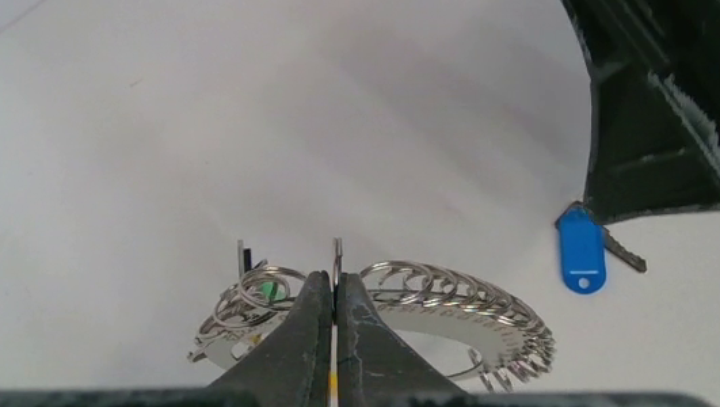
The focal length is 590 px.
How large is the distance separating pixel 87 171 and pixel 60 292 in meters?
0.10

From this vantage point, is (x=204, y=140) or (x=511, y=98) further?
(x=204, y=140)

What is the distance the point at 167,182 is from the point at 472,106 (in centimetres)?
21.6

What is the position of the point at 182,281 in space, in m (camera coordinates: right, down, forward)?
(-0.113, 0.049, 0.366)

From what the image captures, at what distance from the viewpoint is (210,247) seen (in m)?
0.37

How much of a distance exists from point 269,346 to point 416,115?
0.31m

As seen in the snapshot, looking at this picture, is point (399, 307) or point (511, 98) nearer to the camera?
point (399, 307)

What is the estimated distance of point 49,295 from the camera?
0.38 metres

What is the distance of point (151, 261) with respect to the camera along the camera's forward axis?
1.241 ft

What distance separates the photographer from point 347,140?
394mm

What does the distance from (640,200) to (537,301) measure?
96 mm

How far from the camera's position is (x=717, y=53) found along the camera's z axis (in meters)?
0.18

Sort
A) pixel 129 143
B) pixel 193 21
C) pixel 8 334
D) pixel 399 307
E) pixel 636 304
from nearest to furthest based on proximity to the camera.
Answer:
pixel 399 307
pixel 636 304
pixel 8 334
pixel 129 143
pixel 193 21

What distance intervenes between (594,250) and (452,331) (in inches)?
7.07

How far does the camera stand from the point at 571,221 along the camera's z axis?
0.33m

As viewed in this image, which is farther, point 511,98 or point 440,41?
point 440,41

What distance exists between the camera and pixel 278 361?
0.286 feet

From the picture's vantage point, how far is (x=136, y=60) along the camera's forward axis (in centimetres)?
48.1

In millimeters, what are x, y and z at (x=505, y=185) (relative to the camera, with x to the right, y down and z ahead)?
(86, -11, 351)

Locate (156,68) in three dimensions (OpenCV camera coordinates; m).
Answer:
(-0.165, -0.109, 0.471)

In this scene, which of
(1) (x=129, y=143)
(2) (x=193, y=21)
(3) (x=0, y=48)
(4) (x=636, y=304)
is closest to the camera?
(4) (x=636, y=304)

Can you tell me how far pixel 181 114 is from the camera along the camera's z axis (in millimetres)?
440
